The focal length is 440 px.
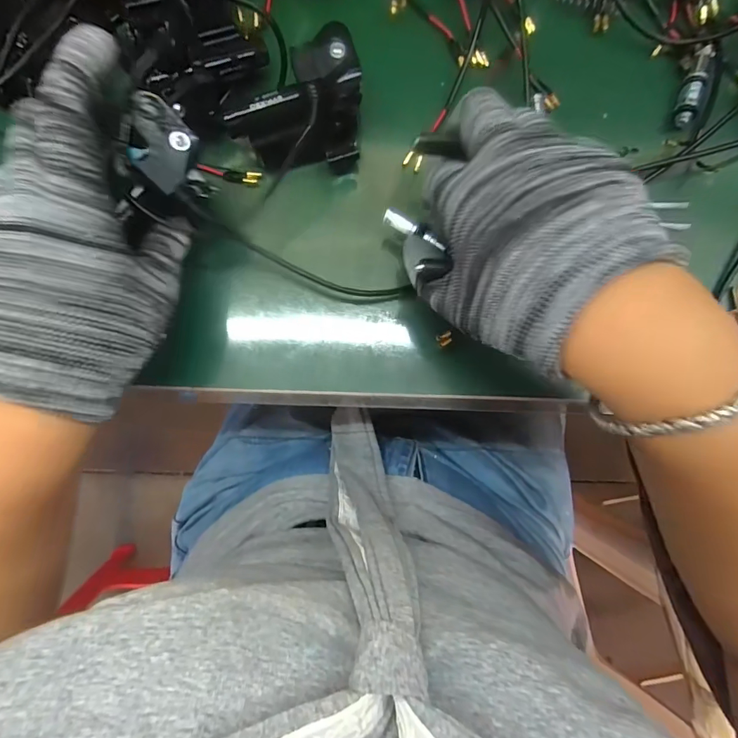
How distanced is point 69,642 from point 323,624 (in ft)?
0.29

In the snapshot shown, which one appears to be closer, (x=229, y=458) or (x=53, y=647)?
(x=53, y=647)

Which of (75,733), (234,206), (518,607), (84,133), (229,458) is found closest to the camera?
(75,733)

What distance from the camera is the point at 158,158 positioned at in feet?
0.69

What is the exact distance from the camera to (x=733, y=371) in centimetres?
16.7

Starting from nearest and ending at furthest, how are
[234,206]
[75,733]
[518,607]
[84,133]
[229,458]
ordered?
[75,733], [84,133], [518,607], [234,206], [229,458]

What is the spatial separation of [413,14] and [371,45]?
0.105 ft

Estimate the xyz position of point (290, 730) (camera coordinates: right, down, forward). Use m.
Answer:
(-0.024, 0.110, 0.131)

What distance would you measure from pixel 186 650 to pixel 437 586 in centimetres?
14.0

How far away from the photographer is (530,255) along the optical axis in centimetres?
17.4

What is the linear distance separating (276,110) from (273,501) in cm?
25.2

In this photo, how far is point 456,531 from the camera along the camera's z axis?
0.984 ft

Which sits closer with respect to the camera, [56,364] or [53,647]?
[53,647]

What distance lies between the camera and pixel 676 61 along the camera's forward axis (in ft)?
0.93

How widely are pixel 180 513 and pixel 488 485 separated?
0.29 m

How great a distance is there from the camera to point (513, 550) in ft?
1.03

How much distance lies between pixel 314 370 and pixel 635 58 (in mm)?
286

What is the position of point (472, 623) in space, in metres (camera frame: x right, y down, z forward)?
(0.042, 0.105, 0.182)

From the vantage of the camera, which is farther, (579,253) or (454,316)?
(454,316)

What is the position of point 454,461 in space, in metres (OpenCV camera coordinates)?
(0.080, 0.088, 0.417)

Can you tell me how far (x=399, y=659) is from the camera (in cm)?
15.1

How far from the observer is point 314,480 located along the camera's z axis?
0.33 m

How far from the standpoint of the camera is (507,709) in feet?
0.51
